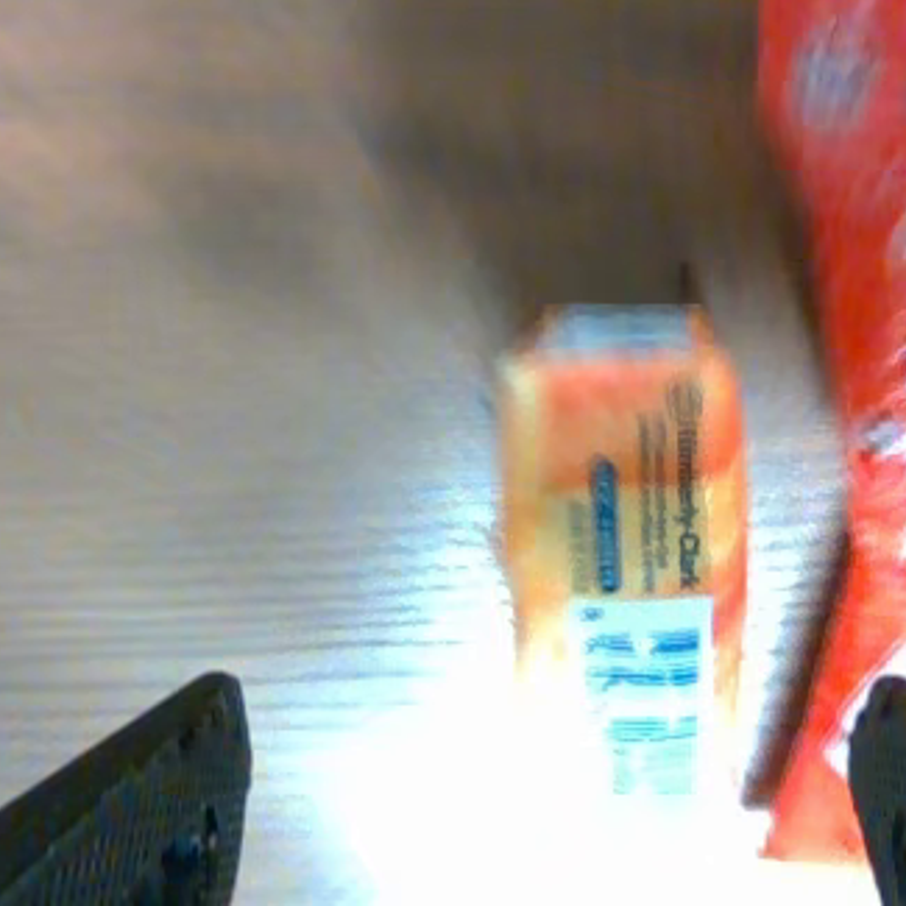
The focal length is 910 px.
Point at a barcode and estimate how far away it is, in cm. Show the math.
Position in the image: (642, 639)
Edge pixels: (588, 699), (708, 696)
Span in the image = sqrt((708 - 588)^2 + (699 - 696)^2) = 120 px
Physical span: about 1.3 cm
Distance = focal length * physical span / span in the image = 910 * 1.3 / 120 = 9.9 cm
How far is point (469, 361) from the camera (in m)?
0.143
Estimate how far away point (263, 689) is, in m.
0.158
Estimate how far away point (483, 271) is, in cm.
14.0
